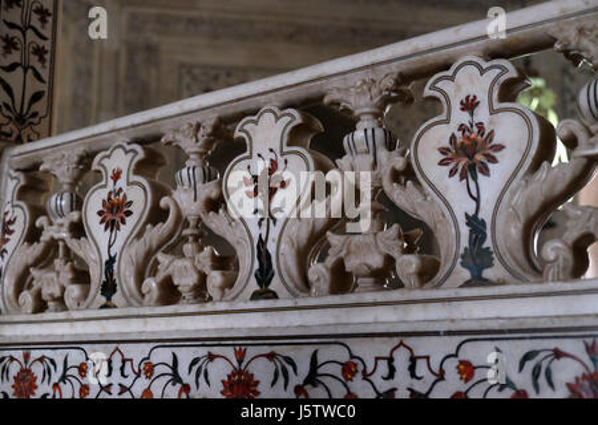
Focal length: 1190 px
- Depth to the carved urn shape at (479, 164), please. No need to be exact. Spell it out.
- Seven feet.
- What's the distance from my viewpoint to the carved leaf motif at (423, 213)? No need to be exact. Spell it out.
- Seven feet.
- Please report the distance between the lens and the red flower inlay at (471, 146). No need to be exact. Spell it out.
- Seven feet.
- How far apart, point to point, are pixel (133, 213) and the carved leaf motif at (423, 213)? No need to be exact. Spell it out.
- Two feet.
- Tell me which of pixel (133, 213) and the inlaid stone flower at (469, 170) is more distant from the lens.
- Pixel (133, 213).
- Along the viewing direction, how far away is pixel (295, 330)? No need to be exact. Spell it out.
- Seven feet.
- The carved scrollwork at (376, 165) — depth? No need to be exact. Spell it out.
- Seven feet.
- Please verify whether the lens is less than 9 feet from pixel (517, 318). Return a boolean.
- True
